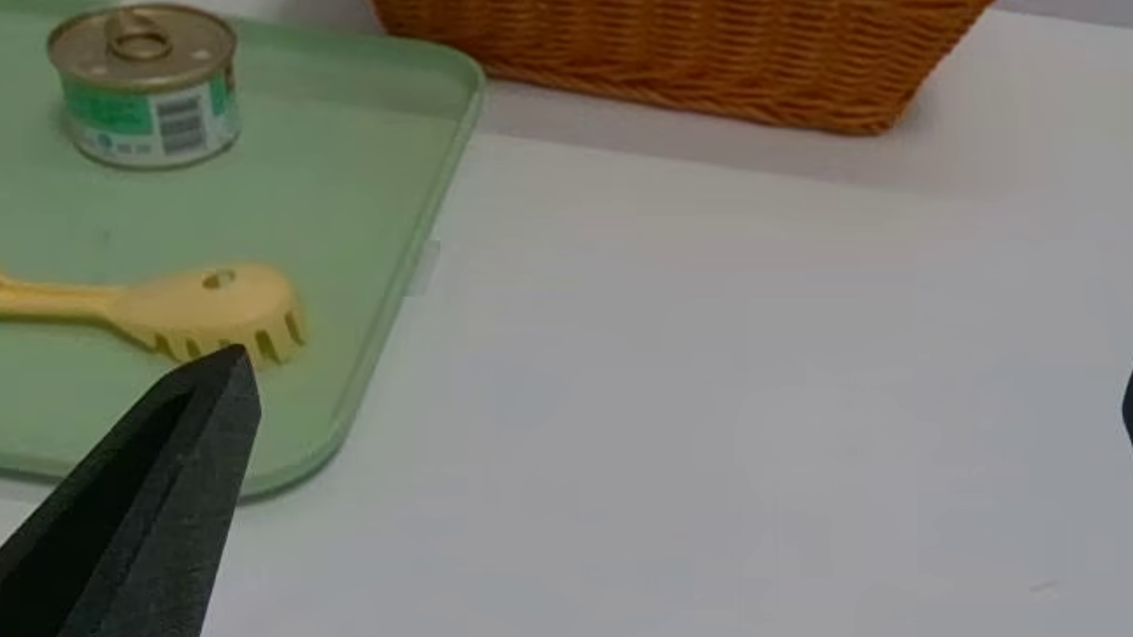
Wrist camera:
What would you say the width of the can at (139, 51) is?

I'd say 5.7 centimetres.

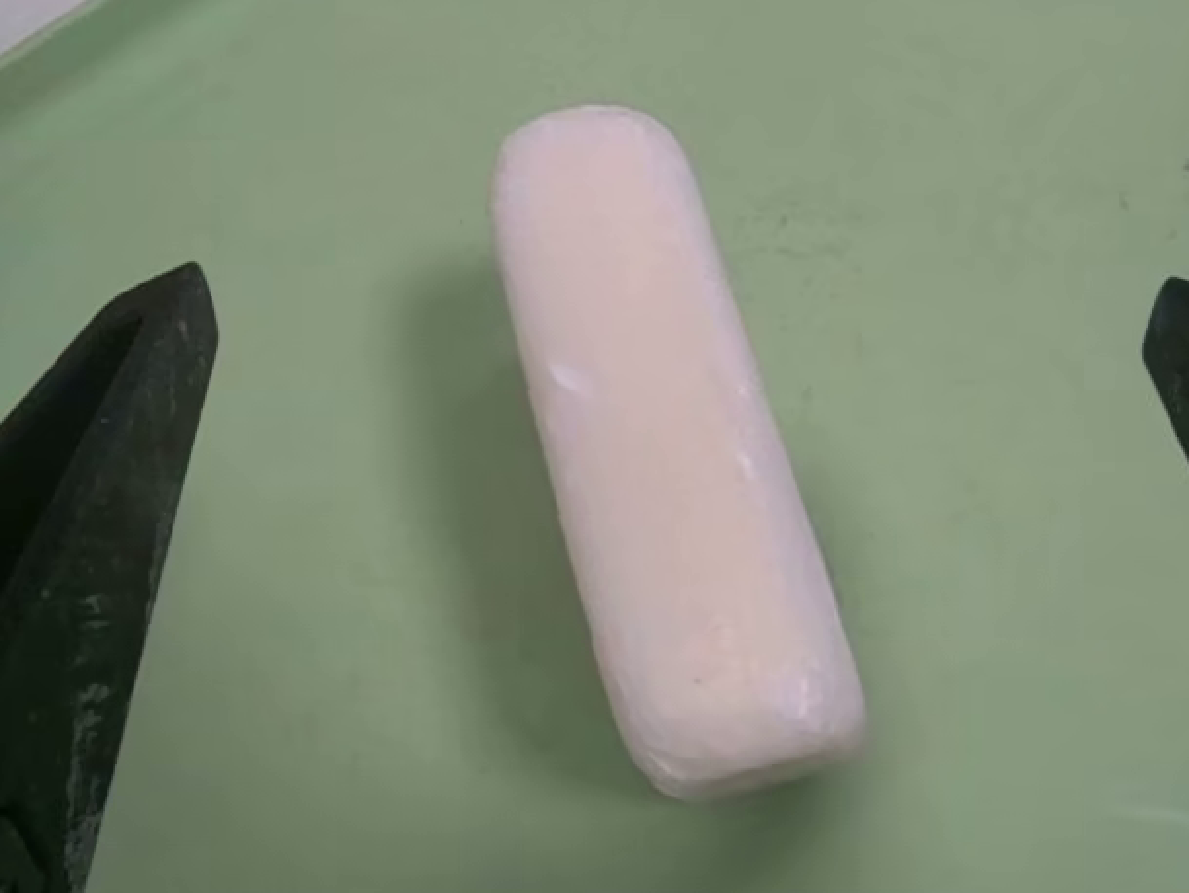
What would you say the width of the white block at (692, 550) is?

I'd say 2.6 centimetres.

